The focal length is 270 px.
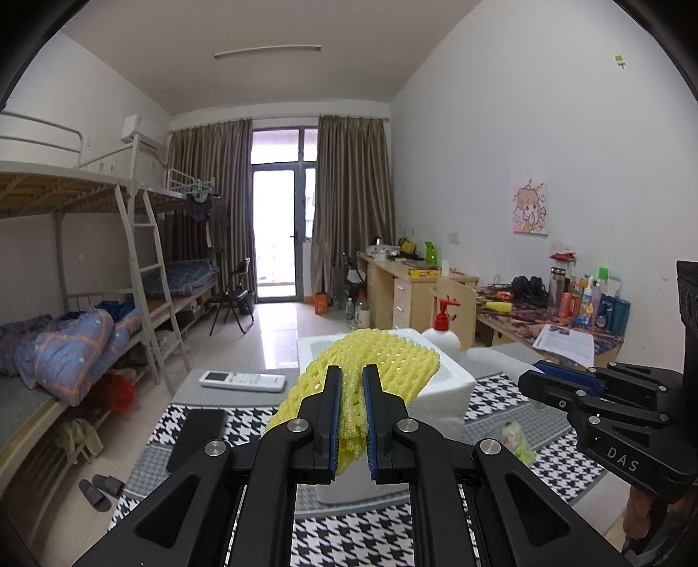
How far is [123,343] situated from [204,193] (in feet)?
6.144

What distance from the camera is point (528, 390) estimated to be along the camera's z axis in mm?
141

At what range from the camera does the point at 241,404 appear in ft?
1.487

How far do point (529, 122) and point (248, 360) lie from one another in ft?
8.800

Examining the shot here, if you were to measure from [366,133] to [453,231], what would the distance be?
89.53 inches

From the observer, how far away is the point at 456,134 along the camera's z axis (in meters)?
1.847

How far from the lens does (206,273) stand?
298.8 cm

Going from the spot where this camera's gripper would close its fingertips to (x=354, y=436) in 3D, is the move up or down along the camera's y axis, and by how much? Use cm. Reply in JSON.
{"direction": "down", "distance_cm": 2.0}

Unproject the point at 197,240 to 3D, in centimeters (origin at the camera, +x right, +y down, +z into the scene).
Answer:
(-216.3, -89.6, 326.8)

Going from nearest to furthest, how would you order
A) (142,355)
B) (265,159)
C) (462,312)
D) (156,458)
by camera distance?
(156,458) < (462,312) < (142,355) < (265,159)

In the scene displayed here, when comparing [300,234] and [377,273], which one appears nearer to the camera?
[377,273]

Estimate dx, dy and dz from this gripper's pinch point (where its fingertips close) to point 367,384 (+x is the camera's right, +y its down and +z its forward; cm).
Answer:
(0.7, -0.2, -2.5)

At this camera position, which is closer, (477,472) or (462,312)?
(477,472)

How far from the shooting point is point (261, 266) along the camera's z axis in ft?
12.222

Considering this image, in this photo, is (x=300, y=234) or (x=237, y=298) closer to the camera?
(x=237, y=298)

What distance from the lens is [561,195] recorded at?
3.242 feet

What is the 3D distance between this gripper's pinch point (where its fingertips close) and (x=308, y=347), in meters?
0.222

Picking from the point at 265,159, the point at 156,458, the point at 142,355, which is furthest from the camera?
the point at 265,159

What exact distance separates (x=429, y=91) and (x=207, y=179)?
304.0cm

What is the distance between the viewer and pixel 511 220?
1.422 metres

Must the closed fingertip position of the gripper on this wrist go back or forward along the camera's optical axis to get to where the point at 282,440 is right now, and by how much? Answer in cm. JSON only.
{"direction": "back", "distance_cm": 5.9}

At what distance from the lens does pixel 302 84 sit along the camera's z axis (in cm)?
266.0

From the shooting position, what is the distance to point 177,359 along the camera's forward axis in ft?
6.531

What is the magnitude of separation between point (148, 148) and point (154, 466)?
12.885ft

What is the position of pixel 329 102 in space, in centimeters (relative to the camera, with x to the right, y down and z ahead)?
(-32.3, -296.1, 312.9)

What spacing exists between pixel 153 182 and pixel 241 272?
2092mm

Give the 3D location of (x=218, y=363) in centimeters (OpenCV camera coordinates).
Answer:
(-111.4, 50.0, 203.3)
